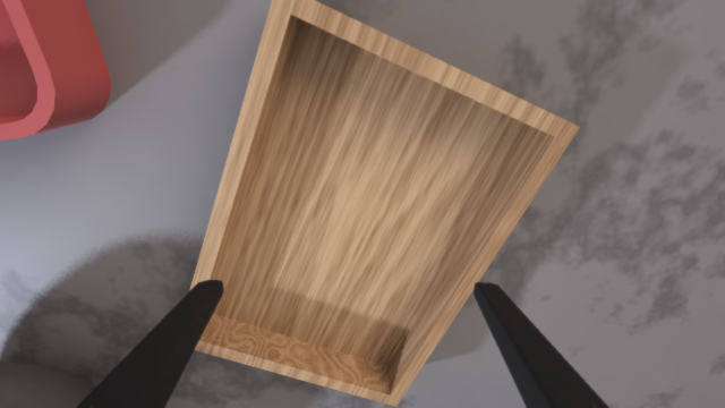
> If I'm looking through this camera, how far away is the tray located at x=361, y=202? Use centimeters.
Around 15.8 centimeters.
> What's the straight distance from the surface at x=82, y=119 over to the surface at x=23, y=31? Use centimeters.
Around 3.6 centimeters.
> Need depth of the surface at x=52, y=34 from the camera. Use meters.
Around 0.113 meters.
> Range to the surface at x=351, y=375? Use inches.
Around 7.1 inches.
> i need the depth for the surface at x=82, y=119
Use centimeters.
Around 13.7 centimeters.
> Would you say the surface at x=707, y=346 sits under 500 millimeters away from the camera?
Yes.
